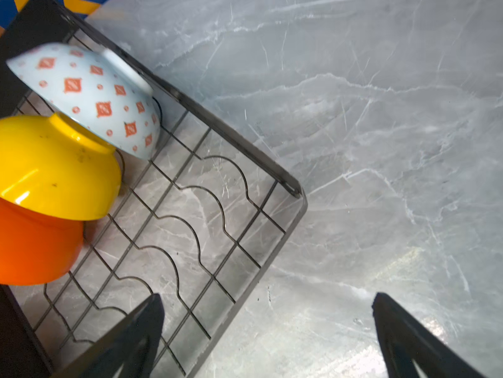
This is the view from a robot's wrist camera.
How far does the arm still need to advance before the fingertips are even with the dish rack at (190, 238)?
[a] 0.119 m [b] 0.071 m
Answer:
[a]
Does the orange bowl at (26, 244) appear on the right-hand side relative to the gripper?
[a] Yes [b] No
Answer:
[b]
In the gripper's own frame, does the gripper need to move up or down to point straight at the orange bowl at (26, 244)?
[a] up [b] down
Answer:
[b]
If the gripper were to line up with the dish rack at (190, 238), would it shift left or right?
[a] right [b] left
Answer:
[b]
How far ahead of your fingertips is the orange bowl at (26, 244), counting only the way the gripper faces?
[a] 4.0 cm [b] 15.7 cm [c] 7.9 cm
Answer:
[c]
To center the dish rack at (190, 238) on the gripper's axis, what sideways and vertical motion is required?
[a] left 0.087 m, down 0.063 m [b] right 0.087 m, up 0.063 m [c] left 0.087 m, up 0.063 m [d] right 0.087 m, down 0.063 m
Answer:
[a]
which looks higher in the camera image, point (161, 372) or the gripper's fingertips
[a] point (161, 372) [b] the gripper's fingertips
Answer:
[b]
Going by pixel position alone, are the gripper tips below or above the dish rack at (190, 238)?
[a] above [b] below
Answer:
[b]
